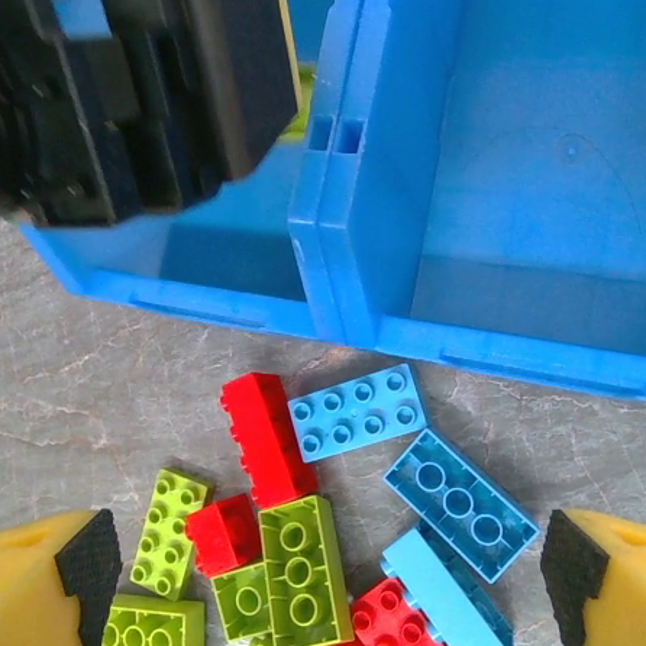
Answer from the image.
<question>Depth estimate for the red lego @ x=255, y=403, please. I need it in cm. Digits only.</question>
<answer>27.5</answer>
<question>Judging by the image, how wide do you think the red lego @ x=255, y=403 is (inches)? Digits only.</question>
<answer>1.1</answer>
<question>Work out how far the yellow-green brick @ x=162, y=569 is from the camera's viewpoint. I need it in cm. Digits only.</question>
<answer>30.3</answer>
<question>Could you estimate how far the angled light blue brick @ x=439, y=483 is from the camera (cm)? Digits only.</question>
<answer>25.8</answer>
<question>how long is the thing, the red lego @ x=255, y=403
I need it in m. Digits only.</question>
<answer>0.062</answer>
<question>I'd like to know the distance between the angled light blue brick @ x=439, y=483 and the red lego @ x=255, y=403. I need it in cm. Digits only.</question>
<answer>9.4</answer>
